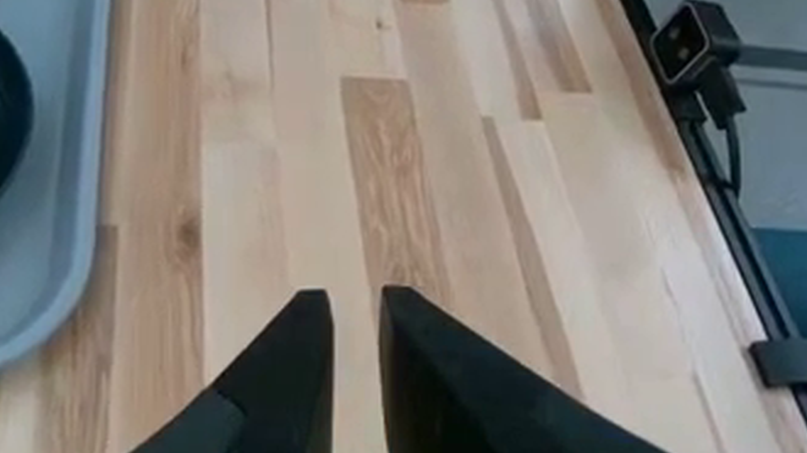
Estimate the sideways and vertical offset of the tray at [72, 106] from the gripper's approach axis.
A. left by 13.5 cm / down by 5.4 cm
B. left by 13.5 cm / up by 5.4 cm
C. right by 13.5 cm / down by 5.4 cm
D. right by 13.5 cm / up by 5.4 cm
A. left by 13.5 cm / down by 5.4 cm
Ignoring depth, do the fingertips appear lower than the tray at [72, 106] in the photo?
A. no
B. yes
B. yes
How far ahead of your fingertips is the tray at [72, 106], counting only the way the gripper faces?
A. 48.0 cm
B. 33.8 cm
B. 33.8 cm
